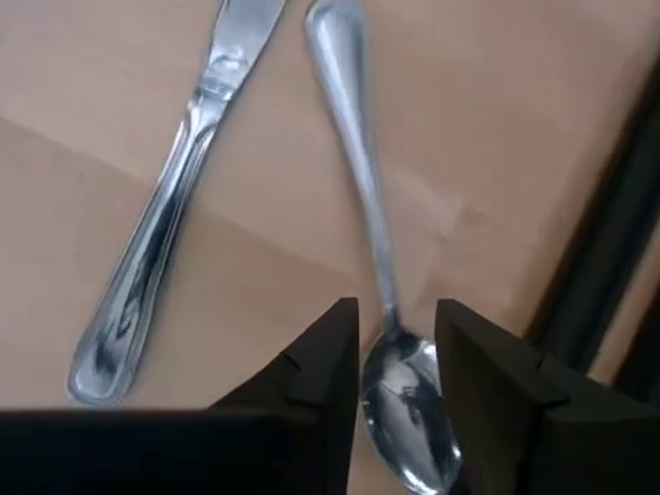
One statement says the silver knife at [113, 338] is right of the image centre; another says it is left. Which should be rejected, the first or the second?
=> the first
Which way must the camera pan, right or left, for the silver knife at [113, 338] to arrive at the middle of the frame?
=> left
